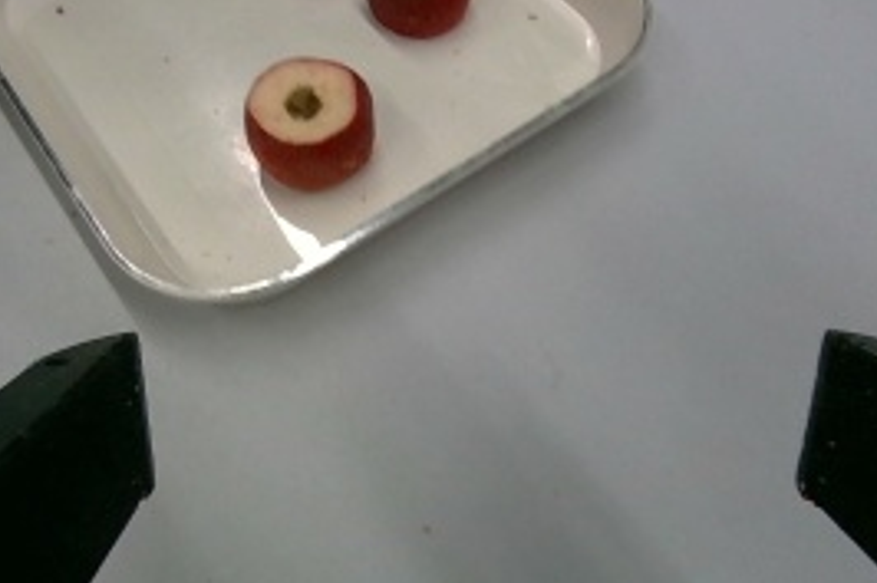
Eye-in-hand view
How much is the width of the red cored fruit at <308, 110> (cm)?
2.9 centimeters, roughly.
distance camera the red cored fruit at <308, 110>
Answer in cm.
Close to 17.1 centimeters.
